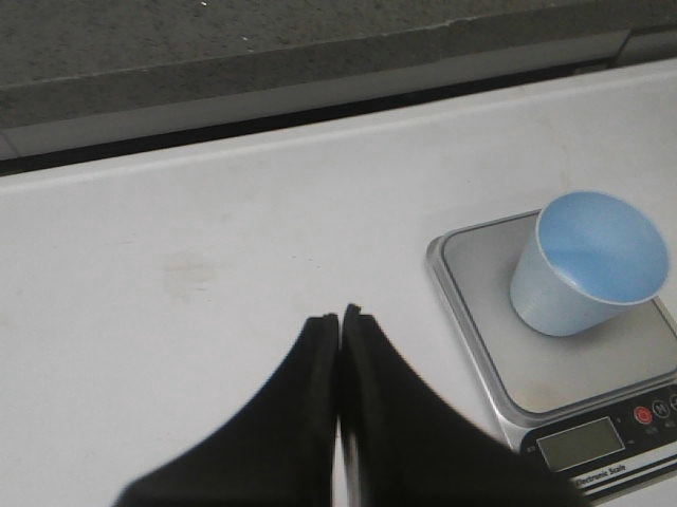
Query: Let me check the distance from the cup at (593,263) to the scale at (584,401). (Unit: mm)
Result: 89mm.
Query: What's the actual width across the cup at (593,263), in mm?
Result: 95mm.
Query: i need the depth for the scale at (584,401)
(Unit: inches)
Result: 13.2in.
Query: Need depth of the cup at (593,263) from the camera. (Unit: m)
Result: 0.339m.
